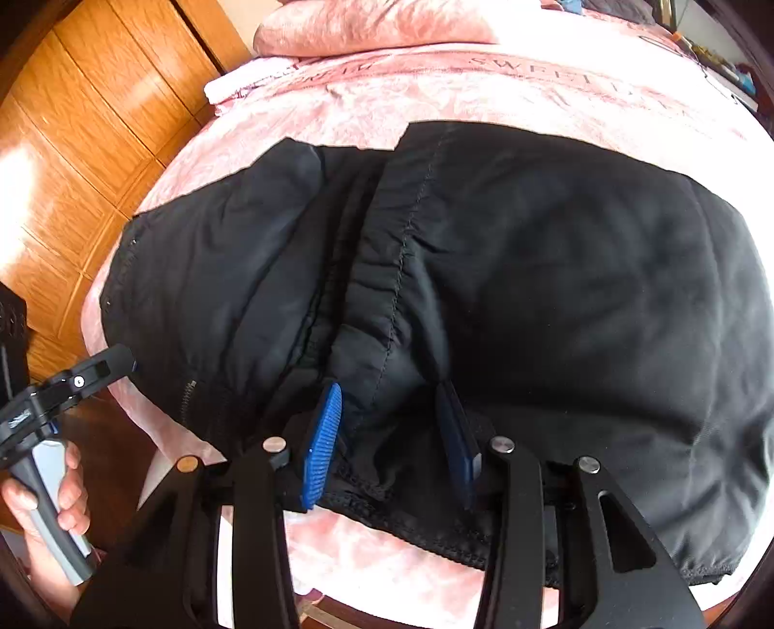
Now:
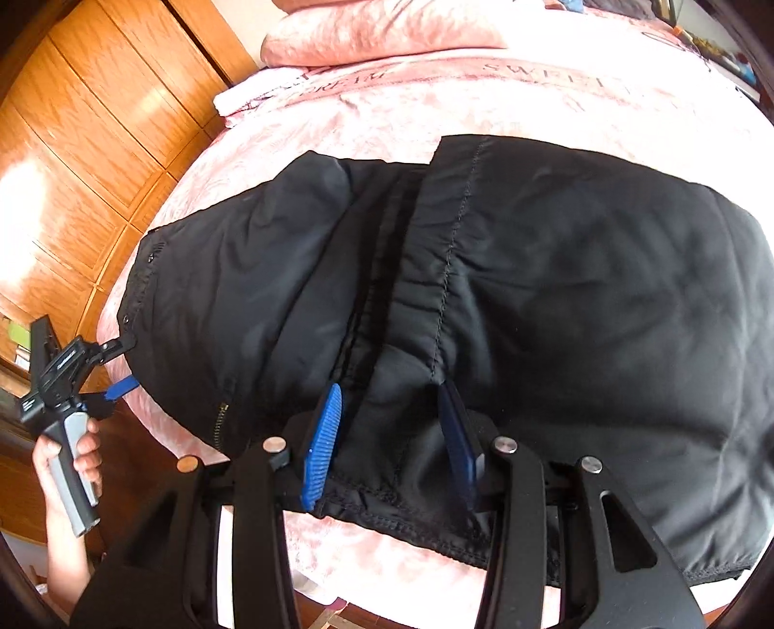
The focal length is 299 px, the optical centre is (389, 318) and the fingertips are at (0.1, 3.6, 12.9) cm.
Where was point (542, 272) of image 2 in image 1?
[498, 254]
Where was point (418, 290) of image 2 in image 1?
[375, 271]
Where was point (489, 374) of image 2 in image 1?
[444, 355]
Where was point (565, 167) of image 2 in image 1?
[529, 151]
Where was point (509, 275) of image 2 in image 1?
[464, 256]
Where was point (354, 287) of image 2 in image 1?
[317, 268]
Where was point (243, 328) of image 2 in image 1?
[211, 307]
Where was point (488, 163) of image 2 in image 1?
[451, 147]
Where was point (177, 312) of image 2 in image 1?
[153, 294]
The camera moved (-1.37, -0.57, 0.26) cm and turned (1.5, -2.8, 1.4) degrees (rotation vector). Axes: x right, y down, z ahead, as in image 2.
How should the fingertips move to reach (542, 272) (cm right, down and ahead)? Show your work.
Same point in image 1: (498, 254)
Lens distortion: too large to triangulate
Estimated depth ≈ 11.2 cm
Right of the camera ≈ 6.4 cm
Down from the camera ≈ -1.9 cm
From the fingertips = (right, down, depth) - fingertips = (6.4, -1.9, 11.2) - (0.1, 3.6, 12.9) = (6.3, -5.5, -1.7) cm
Would the fingertips close on that exact spot? no
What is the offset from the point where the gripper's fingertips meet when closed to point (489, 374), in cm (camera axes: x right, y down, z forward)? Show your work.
Same point in image 1: (444, 355)
Lens distortion: too large to triangulate
Estimated depth ≈ 11.5 cm
Right of the camera ≈ 4.1 cm
Down from the camera ≈ 2.3 cm
From the fingertips = (right, down, depth) - fingertips = (4.1, 2.3, 11.5) - (0.1, 3.6, 12.9) = (4.0, -1.3, -1.4) cm
Would the fingertips close on that exact spot? maybe
